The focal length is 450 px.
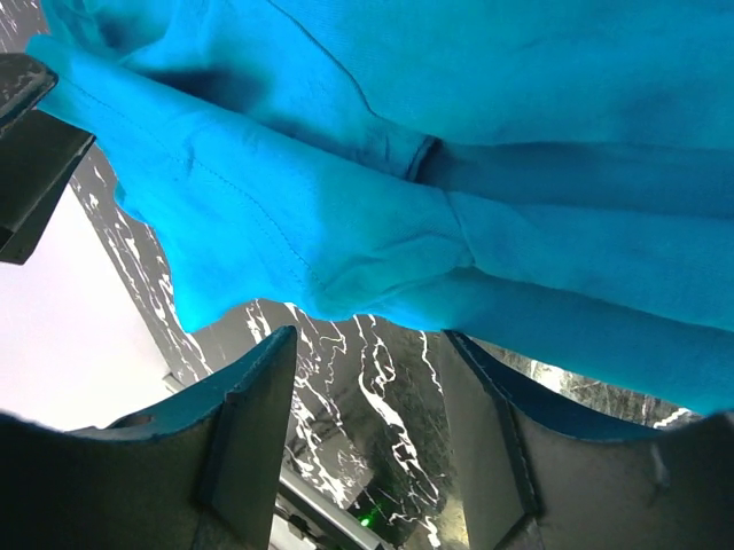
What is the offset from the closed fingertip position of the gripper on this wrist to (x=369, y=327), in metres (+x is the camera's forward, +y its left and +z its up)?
(0.046, -0.001, -0.001)

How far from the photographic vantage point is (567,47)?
8.3 centimetres

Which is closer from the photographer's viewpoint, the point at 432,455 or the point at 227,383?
the point at 227,383

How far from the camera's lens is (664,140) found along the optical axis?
0.083 m

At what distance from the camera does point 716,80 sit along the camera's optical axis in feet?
0.240

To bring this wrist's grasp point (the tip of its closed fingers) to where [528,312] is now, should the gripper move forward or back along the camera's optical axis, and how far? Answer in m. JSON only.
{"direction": "back", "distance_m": 0.032}

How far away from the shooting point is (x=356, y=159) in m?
0.128

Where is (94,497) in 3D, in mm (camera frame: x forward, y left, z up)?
(48, 30, -23)

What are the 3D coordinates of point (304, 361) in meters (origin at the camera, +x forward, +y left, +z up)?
(0.256, 0.038, -0.047)

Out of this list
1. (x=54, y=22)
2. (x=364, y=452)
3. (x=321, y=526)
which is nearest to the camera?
(x=54, y=22)

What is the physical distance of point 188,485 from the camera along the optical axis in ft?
0.208

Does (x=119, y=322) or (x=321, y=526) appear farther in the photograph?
(x=119, y=322)

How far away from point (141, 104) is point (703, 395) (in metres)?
0.185

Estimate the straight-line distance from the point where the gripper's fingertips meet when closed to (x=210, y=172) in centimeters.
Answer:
7.8

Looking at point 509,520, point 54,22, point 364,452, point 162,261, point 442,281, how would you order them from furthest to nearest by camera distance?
point 162,261 > point 364,452 > point 54,22 > point 442,281 > point 509,520

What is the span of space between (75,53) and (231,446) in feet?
0.551

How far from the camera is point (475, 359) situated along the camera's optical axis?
11.2 centimetres

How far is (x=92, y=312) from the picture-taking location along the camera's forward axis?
44.7 centimetres

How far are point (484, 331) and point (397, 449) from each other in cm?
13.7

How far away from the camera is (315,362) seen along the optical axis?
0.248 meters

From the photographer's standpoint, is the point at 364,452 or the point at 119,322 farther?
the point at 119,322

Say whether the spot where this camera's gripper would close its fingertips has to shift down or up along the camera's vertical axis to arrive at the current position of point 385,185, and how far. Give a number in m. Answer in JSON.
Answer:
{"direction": "up", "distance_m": 0.044}

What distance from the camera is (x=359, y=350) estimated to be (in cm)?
21.0

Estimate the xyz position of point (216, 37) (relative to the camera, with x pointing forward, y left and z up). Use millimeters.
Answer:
(138, 48, 75)

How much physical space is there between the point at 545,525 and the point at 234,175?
12.8 centimetres

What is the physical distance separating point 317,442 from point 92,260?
0.934 ft

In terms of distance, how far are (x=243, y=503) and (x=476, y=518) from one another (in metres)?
0.052
